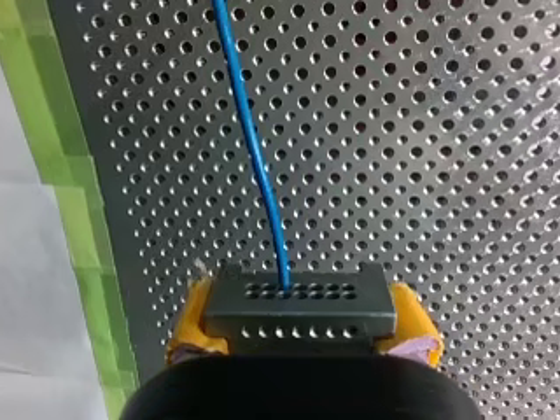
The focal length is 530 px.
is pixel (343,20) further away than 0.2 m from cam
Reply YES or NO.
YES.
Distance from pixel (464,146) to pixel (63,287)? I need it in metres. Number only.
0.378
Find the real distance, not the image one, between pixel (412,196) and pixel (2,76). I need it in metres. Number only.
0.322
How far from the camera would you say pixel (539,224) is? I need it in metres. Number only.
0.393
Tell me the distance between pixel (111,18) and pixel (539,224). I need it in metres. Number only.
0.344
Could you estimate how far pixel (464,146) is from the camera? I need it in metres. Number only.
0.374
